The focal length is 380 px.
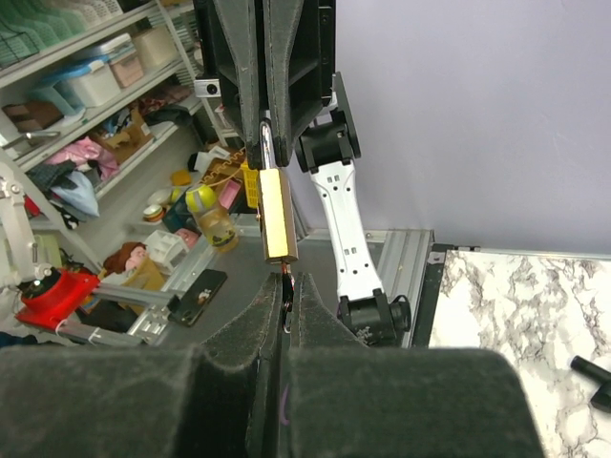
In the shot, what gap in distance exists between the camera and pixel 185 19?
223.2cm

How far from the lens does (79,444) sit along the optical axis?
0.097 feet

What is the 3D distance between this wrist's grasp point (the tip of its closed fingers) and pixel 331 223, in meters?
0.391

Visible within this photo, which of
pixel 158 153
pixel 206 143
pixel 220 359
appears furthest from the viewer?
pixel 206 143

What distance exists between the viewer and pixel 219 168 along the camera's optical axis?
2.319 meters

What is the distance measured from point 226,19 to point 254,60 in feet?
0.076

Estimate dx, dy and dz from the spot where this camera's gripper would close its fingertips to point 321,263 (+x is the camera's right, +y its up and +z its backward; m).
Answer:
(0.034, -0.051, -0.659)

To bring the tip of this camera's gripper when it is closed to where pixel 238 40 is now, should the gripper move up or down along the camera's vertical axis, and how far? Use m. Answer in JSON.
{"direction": "up", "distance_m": 0.097}

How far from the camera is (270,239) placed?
127 millimetres

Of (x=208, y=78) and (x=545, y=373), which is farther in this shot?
(x=545, y=373)

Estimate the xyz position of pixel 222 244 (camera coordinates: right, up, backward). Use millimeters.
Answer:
(-206, -33, -910)

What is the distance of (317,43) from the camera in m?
0.188

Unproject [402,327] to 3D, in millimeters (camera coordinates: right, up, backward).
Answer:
(134, -137, -530)

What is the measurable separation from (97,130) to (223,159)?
70.8cm

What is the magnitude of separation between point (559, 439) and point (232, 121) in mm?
541

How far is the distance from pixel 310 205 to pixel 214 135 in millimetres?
2180

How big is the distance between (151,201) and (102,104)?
75.8 cm

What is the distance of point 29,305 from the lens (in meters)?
0.847

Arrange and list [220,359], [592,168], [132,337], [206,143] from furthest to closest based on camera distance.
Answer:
[206,143] → [132,337] → [592,168] → [220,359]

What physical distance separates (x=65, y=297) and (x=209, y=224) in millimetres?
384

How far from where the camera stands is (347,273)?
1.716ft

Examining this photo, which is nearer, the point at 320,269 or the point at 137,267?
the point at 320,269

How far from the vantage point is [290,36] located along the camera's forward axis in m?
0.151

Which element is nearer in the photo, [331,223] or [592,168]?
[331,223]

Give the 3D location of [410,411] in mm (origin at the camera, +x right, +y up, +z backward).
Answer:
(8, -15, -31)

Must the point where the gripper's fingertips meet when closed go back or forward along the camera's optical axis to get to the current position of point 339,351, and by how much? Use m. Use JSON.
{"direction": "back", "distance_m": 0.114}

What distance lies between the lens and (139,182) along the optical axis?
2.568m
